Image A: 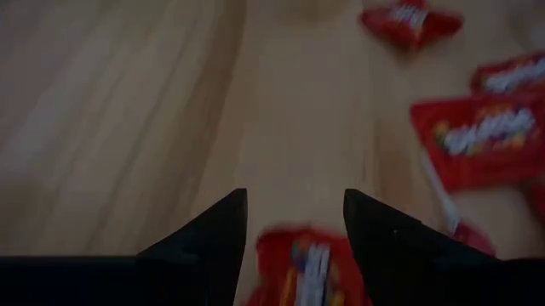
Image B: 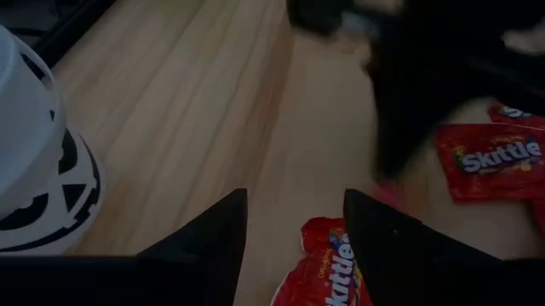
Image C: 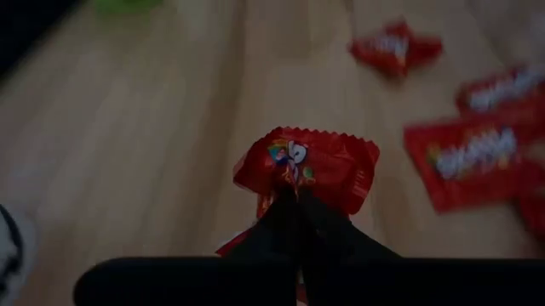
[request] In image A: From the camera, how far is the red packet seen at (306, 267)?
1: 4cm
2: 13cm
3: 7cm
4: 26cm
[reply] 2
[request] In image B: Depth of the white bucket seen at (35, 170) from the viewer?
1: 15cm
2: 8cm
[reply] 1
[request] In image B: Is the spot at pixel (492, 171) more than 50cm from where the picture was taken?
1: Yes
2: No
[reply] 2
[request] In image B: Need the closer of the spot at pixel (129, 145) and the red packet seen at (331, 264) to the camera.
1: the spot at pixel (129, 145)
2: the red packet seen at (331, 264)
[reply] 2
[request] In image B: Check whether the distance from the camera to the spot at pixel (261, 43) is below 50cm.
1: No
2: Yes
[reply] 2
